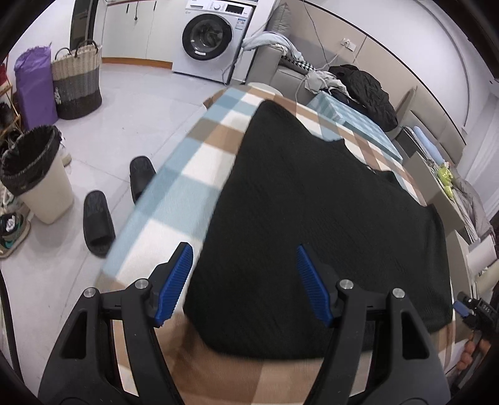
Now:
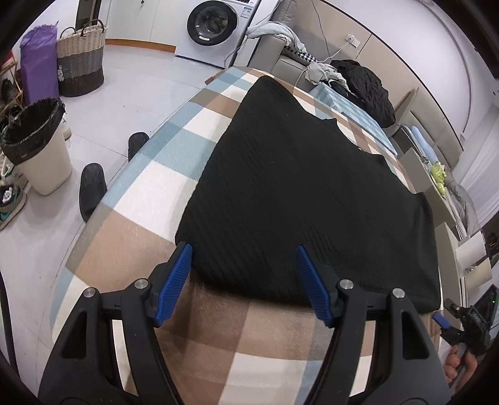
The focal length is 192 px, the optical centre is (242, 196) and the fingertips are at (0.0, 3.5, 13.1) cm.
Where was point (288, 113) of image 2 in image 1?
[294, 141]
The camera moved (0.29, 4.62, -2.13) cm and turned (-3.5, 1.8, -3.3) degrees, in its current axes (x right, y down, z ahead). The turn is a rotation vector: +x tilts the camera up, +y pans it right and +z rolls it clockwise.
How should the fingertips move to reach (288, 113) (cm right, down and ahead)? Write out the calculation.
In image 1: (294, 141)
Lens distortion: too large to triangulate
Depth by eye ~ 31.0 cm
Right of the camera ~ 8.2 cm
Down from the camera ~ -14.6 cm
From the fingertips = (right, down, depth) - fingertips = (8.2, -14.6, 31.0) - (0.0, 3.5, 13.1) = (8.2, -18.1, 17.9) cm
Is that point where the fingertips would close? no
